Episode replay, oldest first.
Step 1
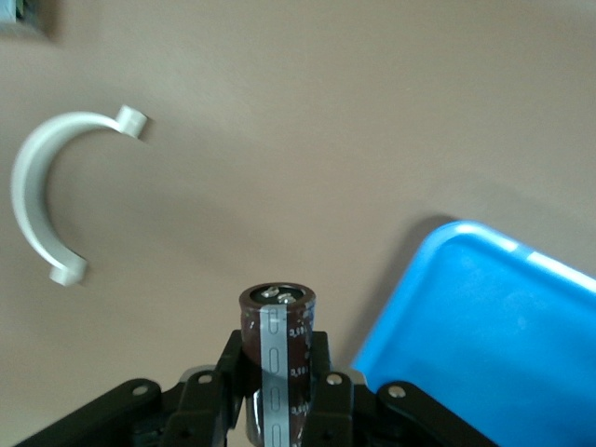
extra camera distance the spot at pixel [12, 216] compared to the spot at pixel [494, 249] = 3.5 inches
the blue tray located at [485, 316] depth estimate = 13.5 inches
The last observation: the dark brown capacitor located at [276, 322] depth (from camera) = 5.1 inches
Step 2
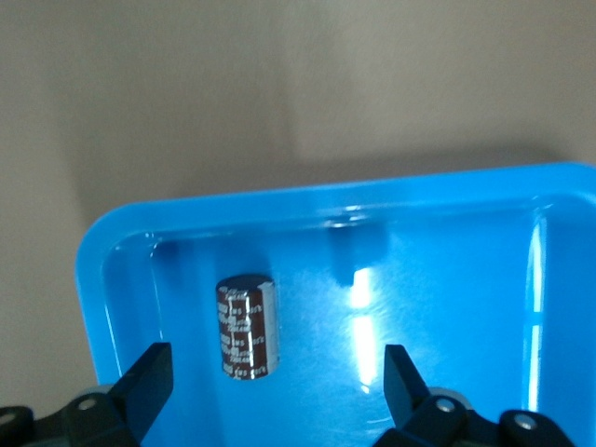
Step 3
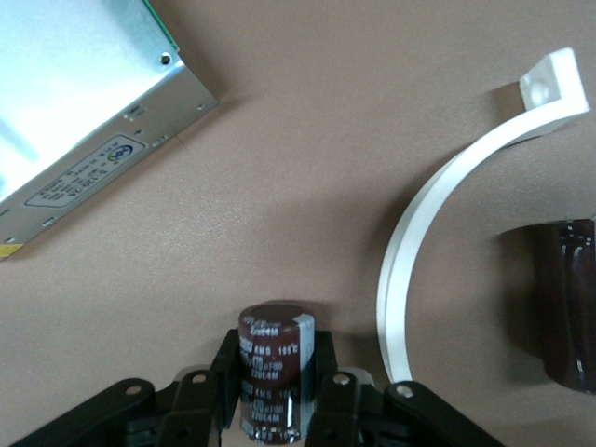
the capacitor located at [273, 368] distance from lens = 5.0 inches
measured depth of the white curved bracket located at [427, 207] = 5.1 inches
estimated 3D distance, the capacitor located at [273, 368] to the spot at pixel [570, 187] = 5.6 inches
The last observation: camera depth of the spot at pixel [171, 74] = 4.9 inches
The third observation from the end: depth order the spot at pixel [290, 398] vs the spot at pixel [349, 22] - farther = the spot at pixel [349, 22]
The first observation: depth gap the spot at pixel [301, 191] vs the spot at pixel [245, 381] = 8.5 inches
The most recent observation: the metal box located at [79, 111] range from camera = 5.0 inches
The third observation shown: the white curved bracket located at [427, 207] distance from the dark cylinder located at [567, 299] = 2.4 inches
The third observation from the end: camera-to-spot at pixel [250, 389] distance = 5.4 inches
